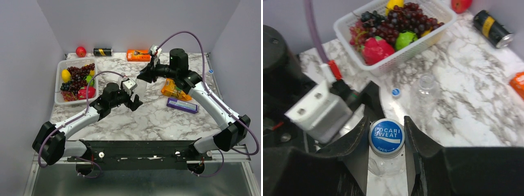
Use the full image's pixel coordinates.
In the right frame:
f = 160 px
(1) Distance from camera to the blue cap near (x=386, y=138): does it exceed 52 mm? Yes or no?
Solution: Yes.
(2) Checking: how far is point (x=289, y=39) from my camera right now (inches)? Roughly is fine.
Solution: It's about 25 in away.
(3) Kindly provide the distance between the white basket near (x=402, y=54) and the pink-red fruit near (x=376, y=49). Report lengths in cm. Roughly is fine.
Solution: I get 8 cm.
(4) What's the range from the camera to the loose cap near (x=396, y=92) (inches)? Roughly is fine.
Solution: 20 in, roughly.
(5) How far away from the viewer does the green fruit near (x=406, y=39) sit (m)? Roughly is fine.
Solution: 0.50 m, roughly.
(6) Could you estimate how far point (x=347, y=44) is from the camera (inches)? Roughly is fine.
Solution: The depth is 20 in.
